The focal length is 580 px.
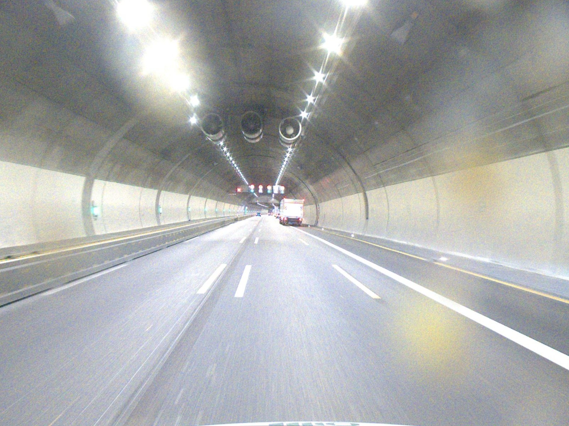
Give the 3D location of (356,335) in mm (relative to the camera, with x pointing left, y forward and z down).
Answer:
(-892, 7125, 1449)

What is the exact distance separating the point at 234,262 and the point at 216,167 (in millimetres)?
54773

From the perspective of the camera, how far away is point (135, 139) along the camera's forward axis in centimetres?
3406

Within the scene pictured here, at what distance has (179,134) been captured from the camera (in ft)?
133

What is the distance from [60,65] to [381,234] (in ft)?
71.6

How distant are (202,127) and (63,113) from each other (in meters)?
14.7

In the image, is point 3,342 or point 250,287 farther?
point 250,287

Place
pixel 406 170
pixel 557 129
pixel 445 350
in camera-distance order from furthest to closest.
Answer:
pixel 406 170
pixel 557 129
pixel 445 350

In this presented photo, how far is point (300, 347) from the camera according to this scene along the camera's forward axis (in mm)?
6484

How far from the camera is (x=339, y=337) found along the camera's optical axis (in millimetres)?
7030

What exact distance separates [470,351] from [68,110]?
20.0 meters

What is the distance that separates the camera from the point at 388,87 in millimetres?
21917

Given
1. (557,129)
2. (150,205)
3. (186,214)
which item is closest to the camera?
(557,129)

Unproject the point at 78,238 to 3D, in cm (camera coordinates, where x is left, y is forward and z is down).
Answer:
(989, 2764, 119)

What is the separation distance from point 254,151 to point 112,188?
32471 mm

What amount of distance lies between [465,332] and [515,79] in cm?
861

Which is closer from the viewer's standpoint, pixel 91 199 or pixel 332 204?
pixel 91 199

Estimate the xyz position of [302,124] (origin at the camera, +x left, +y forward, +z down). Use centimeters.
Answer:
(-124, 3986, -587)

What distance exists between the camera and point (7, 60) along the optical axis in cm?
1667

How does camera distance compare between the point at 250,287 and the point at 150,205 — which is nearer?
the point at 250,287

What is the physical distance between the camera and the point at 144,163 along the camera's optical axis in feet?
131

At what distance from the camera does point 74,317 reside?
8148 mm

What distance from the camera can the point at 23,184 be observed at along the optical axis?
73.6 ft
